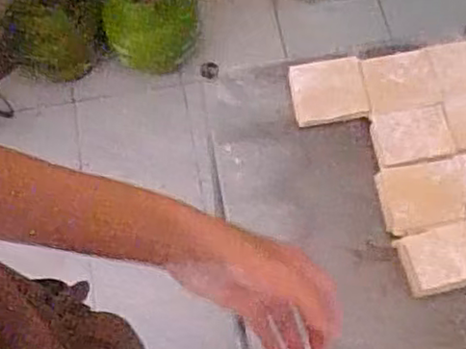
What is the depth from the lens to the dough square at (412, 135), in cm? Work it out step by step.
Opposite edges: (372, 144), (450, 130)
Physical size parallel to the image plane ≈ 9.7 cm
Apparent size = sqrt((450 - 372)^2 + (144 - 130)^2) = 79 px
Focal length ≈ 650 px
Depth = focal length * physical size / apparent size = 650 * 9.7 / 79 = 79.8 cm
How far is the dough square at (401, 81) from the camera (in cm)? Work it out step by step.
Opposite edges: (365, 89), (436, 75)
Physical size parallel to the image plane ≈ 9.0 cm
Apparent size = sqrt((436 - 365)^2 + (89 - 75)^2) = 72 px
Depth = focal length * physical size / apparent size = 650 * 9.0 / 72 = 81.2 cm
